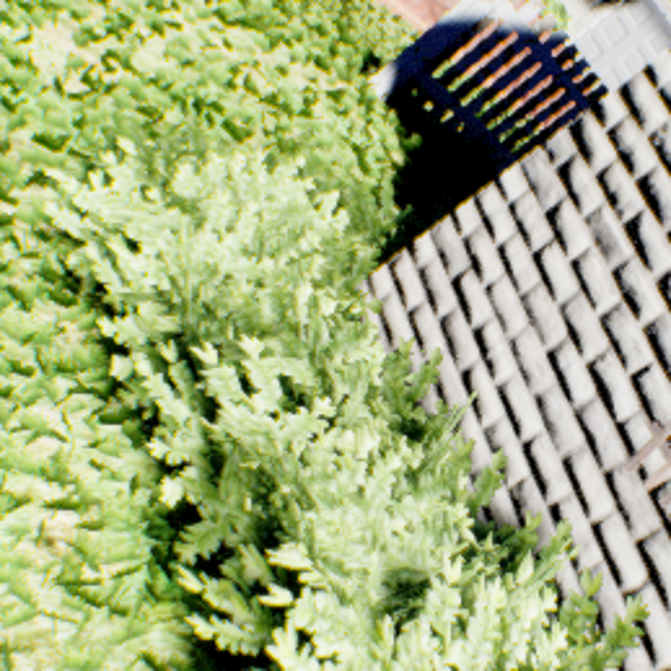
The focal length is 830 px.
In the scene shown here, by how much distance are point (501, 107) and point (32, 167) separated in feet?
13.9

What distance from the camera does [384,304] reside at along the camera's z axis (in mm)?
3509

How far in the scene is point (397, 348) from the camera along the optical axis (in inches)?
134

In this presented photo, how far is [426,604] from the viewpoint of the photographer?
80.2 inches

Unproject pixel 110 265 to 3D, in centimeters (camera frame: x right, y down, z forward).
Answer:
(-72, -22, 311)

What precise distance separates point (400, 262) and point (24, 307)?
1.37m

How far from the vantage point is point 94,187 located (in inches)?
145

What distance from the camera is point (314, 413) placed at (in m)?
2.53

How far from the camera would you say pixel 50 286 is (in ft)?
11.3

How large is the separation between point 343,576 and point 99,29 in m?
3.96

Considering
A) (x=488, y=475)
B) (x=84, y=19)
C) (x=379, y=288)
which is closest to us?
(x=488, y=475)

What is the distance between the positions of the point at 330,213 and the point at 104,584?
1983 mm

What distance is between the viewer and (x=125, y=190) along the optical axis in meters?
3.53

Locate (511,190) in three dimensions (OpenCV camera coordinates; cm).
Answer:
(71, -57, 323)

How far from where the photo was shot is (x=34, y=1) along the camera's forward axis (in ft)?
16.3

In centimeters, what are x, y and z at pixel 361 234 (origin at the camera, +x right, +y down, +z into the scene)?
(16, -47, 401)

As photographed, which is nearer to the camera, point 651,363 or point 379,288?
point 651,363

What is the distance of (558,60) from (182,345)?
493 cm

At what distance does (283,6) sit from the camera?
691 centimetres

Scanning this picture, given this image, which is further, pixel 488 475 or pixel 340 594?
pixel 488 475

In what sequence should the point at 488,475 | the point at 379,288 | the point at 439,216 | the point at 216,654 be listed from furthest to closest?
the point at 439,216 → the point at 379,288 → the point at 488,475 → the point at 216,654

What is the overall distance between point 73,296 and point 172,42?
2.50m

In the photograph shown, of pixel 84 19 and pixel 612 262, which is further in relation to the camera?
pixel 84 19
